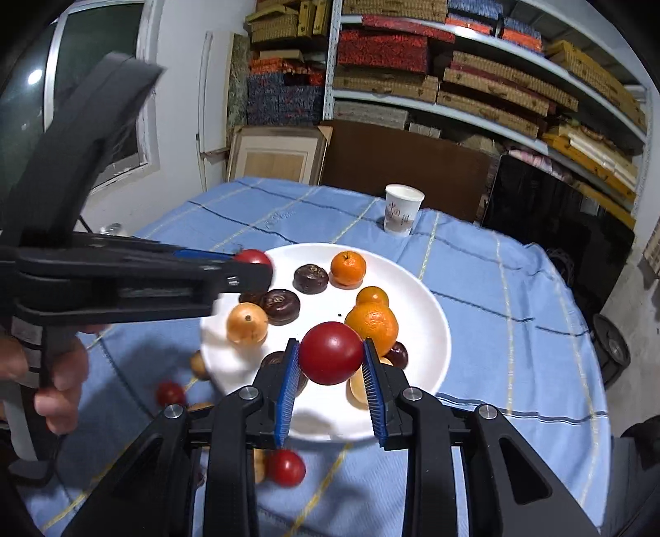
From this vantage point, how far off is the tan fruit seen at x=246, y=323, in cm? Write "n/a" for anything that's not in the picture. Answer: 23.0 cm.
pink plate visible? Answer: No.
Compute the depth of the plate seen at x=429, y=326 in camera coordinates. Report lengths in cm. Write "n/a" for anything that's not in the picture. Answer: 26.1 cm.
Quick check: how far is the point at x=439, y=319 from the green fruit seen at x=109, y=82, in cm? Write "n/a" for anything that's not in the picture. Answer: n/a
